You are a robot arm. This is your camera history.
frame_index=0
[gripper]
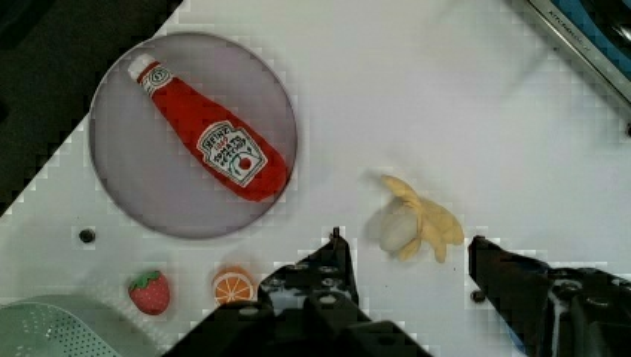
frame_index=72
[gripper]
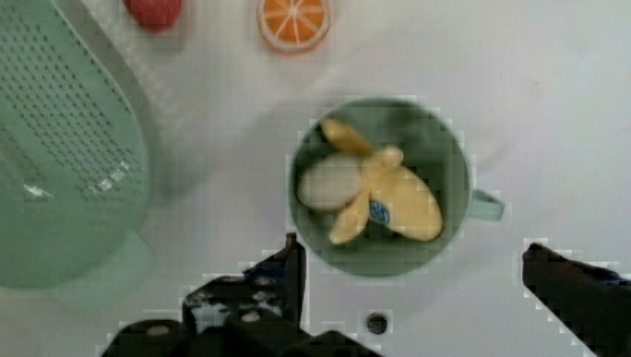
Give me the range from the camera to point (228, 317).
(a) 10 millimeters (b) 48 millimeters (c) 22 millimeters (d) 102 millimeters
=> d
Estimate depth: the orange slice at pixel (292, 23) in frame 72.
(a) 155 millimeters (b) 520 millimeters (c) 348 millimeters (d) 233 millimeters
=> c
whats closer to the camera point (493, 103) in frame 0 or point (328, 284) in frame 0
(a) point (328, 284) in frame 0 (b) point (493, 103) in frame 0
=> a
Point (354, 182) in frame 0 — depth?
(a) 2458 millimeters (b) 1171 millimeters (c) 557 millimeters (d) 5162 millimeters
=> c
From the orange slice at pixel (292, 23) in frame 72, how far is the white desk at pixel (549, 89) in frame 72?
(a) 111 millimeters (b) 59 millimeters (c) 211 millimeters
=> c
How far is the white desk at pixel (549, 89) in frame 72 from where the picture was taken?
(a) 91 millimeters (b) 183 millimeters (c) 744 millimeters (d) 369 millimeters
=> d
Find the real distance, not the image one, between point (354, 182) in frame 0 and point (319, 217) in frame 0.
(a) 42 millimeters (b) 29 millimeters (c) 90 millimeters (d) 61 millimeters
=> d
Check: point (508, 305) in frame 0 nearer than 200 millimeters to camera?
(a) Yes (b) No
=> a
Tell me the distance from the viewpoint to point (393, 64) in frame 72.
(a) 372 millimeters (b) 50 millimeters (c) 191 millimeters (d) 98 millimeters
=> a
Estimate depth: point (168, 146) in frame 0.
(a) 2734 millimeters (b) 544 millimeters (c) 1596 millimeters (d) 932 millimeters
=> b
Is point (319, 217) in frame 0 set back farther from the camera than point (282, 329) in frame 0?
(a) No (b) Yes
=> b
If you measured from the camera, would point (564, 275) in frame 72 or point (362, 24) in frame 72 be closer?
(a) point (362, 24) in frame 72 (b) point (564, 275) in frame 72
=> b
